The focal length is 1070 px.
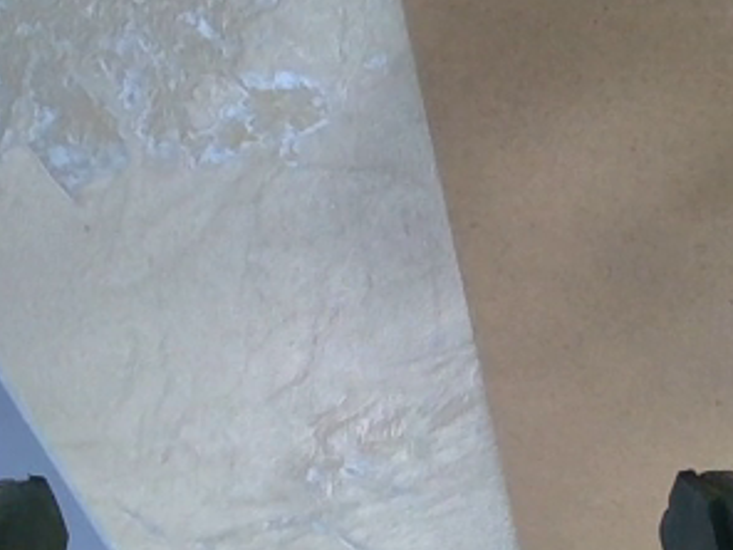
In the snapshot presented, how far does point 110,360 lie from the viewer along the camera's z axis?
0.26 meters

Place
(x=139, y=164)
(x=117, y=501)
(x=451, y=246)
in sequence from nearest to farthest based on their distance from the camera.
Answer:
(x=451, y=246)
(x=139, y=164)
(x=117, y=501)

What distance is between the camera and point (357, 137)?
0.697ft

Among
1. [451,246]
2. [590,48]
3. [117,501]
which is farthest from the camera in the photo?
[117,501]

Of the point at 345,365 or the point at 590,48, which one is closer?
the point at 590,48

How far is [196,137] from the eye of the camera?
22.7cm

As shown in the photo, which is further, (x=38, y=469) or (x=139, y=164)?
(x=38, y=469)

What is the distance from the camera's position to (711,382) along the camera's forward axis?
0.20 m

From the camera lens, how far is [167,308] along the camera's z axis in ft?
0.81

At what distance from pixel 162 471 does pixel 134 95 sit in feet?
0.32

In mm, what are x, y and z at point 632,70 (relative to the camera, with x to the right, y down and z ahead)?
(47, -36, 186)

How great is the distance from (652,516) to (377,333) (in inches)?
2.77

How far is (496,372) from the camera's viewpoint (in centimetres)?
22.2

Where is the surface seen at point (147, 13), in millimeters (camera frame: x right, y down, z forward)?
(-44, -52, 219)

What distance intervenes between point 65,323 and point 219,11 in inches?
3.63

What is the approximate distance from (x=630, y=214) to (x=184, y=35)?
95mm

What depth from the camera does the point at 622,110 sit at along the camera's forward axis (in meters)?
0.19

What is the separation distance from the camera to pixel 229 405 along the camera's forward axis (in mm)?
253

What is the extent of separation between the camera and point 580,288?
207 millimetres

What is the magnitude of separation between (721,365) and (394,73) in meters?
0.08

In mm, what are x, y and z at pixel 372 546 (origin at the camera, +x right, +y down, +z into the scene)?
(2, 65, 255)

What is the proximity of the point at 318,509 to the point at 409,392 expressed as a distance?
0.145ft
